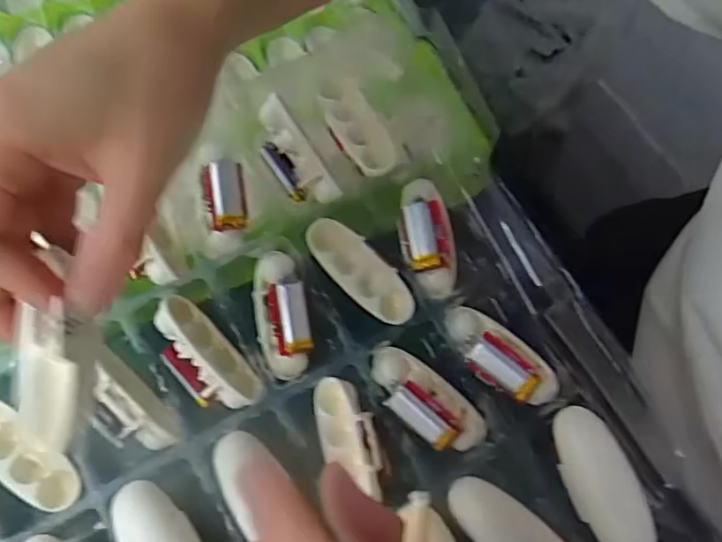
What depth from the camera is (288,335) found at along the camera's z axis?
27.3 centimetres

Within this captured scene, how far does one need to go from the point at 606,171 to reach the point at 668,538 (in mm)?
848

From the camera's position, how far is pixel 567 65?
3.380ft

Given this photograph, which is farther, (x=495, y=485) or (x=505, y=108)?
(x=505, y=108)

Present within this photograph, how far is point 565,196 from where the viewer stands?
1018mm

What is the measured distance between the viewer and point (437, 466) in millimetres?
265

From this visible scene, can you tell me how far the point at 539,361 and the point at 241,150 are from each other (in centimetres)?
22.1

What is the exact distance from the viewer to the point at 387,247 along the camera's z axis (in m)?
0.302

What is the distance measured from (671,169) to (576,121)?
0.768ft

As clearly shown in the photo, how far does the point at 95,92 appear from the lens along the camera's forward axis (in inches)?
6.60

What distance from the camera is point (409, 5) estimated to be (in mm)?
361

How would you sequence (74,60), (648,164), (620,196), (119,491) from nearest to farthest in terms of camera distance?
(74,60), (119,491), (648,164), (620,196)

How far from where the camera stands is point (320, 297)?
0.294m

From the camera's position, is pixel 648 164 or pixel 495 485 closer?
pixel 495 485

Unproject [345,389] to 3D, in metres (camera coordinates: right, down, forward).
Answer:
(-0.007, 0.057, 0.274)

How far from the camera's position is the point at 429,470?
26.4cm

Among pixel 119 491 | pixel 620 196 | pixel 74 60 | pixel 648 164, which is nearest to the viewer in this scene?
pixel 74 60

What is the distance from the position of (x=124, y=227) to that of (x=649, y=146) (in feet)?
2.851

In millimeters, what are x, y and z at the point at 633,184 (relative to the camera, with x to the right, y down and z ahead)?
(458, -145, 964)

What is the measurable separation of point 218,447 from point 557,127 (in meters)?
0.926

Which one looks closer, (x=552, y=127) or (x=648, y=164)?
(x=648, y=164)

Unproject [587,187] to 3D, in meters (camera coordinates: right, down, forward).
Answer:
(0.399, -0.147, 1.009)

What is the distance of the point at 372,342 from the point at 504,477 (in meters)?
0.088
